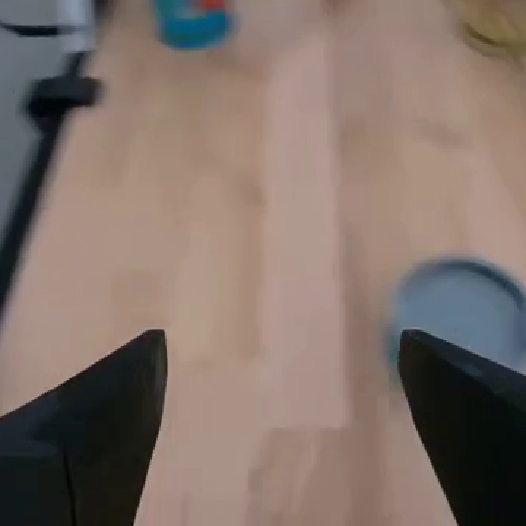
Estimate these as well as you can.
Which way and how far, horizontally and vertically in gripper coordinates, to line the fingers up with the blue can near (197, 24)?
left 49 mm, then up 102 mm
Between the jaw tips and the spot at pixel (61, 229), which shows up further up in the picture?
the spot at pixel (61, 229)
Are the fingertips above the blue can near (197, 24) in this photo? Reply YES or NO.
NO
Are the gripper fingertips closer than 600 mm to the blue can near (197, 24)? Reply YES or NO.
YES
